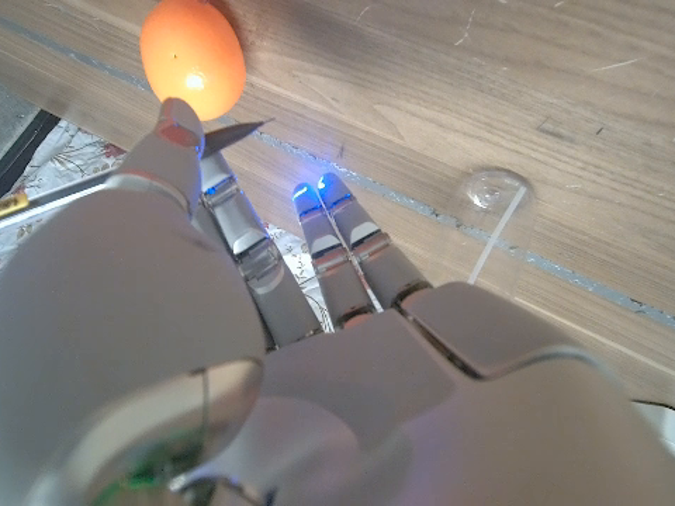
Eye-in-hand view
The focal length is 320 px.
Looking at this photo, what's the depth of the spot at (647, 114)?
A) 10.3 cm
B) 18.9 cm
B)
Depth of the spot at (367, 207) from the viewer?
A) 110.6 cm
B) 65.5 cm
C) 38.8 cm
C)
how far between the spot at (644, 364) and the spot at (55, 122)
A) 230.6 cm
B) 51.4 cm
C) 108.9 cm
C)
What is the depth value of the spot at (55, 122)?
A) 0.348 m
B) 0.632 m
B)
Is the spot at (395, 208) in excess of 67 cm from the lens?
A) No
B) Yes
A)
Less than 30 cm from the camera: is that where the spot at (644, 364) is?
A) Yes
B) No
B)
